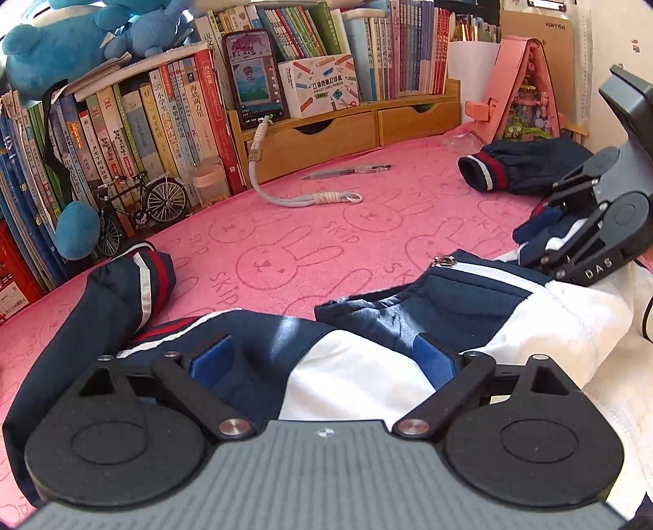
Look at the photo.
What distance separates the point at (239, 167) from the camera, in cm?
42.6 cm

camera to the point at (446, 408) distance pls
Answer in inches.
2.5 in

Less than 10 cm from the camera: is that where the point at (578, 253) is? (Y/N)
N

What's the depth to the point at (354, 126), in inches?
18.9 in

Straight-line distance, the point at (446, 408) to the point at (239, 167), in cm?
43.3 cm

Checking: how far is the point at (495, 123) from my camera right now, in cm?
46.1 cm

